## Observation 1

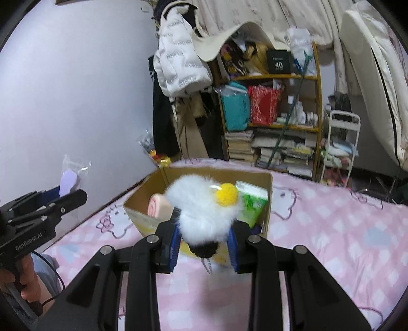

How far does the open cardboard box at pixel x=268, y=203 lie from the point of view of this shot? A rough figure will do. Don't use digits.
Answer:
Twenty-two centimetres
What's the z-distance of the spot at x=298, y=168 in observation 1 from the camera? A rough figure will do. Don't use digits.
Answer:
Ninety-five centimetres
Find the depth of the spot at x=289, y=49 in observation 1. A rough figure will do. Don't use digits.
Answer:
Sixty-three centimetres
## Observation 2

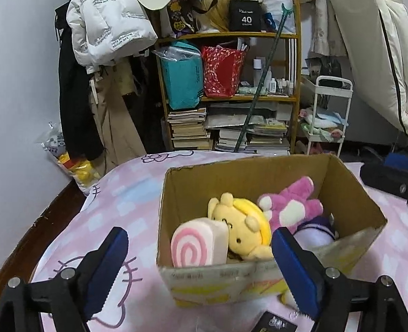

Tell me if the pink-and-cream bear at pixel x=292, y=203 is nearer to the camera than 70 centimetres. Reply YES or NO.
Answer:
YES
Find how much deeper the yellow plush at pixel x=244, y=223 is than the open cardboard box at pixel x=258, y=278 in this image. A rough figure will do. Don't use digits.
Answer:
Six centimetres
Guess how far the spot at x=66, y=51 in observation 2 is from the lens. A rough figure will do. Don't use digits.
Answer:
Seventy centimetres
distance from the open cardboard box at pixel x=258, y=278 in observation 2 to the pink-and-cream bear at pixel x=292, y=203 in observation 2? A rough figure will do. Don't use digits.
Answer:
Thirteen centimetres
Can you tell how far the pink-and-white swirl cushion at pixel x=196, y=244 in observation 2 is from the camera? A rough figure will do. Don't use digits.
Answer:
Twenty-one centimetres
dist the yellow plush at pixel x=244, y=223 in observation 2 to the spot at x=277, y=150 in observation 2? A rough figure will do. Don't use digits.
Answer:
Ninety-seven centimetres
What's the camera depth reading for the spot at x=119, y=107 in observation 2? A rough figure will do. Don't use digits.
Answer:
Ninety-five centimetres
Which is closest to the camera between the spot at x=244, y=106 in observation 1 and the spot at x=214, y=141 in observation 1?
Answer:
The spot at x=244, y=106 in observation 1
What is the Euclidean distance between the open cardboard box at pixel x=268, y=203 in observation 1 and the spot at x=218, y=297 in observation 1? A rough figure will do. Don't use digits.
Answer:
Seventeen centimetres
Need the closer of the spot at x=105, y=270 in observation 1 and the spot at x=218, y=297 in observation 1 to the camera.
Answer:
The spot at x=105, y=270 in observation 1
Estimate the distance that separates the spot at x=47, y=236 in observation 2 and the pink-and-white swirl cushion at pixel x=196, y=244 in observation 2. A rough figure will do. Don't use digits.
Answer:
One hundred twelve centimetres
